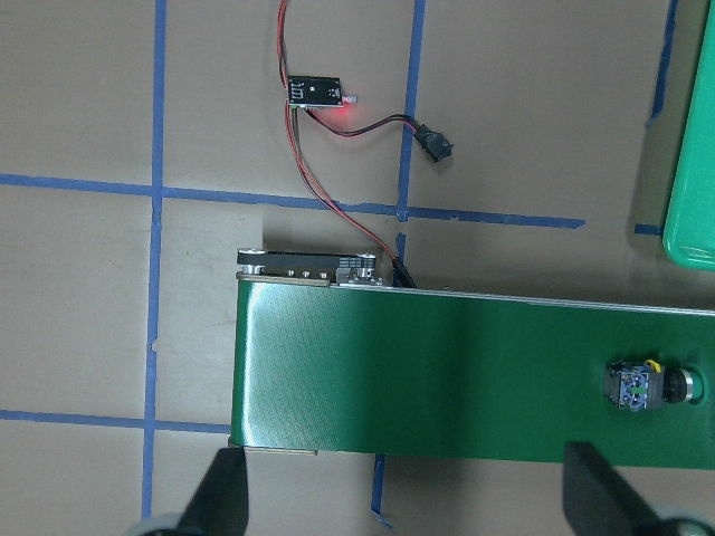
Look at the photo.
Which has the larger distance to the camera, the point at 341,481 or the point at 470,351? Tell me briefly.

The point at 341,481 is further away.

Can you tell how far the point at 393,373 is from the camera, in m? Tell me briefly.

Somewhere near 0.455 meters.

Distance between the point at 393,373 and the point at 674,45 please
Use m. Tell me briefly.

0.419 meters

Judging from the image, how far is the point at 461,59 from the point at 470,351, in m? Tell me briefly.

Estimated: 0.276 meters.

What is the depth value of the point at 461,59, in m? Tell me briefly.

Approximately 0.496 meters.

Distance of the point at 674,45 from the lens, in m? Tell me briefly.

I'd say 0.503 meters.

How much is the distance from the point at 341,481 to the point at 333,109, in m? Tell me briefly.

Just about 0.382 meters.

